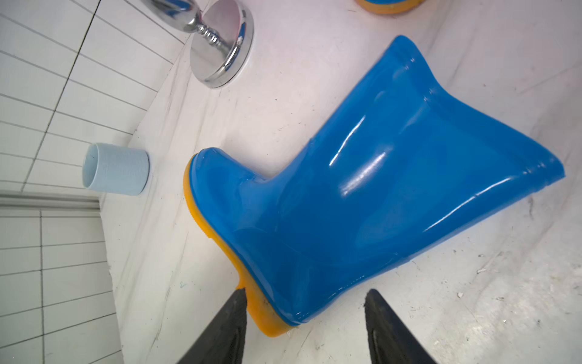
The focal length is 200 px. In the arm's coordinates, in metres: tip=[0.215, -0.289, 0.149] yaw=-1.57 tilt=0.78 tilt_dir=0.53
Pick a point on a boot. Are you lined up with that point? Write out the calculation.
Boot: pixel (409, 166)
Spot straight below the gripper: (350, 257)
Offset right in the image ~ 0.057 m
Offset up in the image ~ 0.078 m
Image right, in the arm's axes = (cos(yaw), sin(yaw)) = (cos(-1.57), sin(-1.57)) = (0.001, -1.000)
Image up, in the arm's axes = (-sin(yaw), cos(yaw)) = (1.000, 0.001)
Move = offset right * image right + offset up * image up = 0.057 * (0.001, -1.000) + 0.078 * (1.000, 0.001) = (0.078, -0.057) m
Target = tip + move = (0.215, -0.289) + (0.078, -0.057) = (0.293, -0.346) m
Distance to move = sqrt(0.078**2 + (-0.057)**2) = 0.097 m
Lined up (within 0.02 m)? 0.097 >= 0.02, so no
